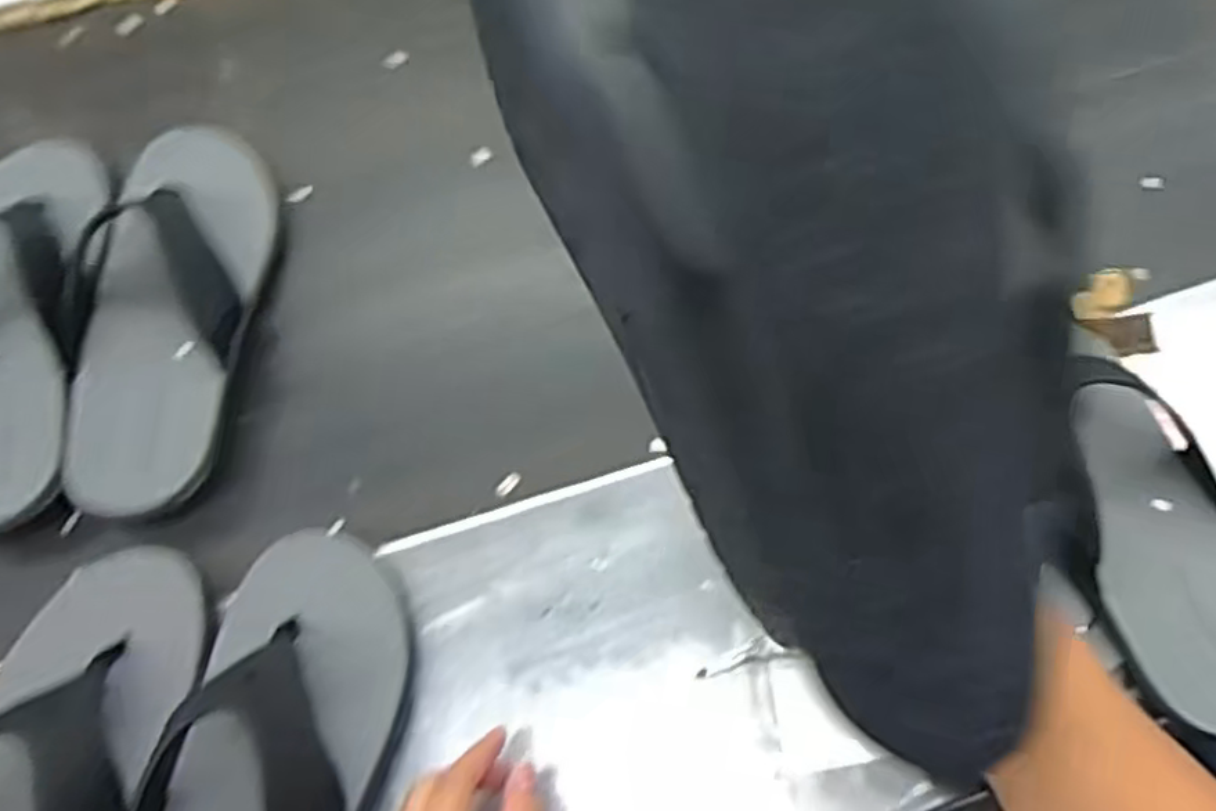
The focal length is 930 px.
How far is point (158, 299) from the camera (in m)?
0.569
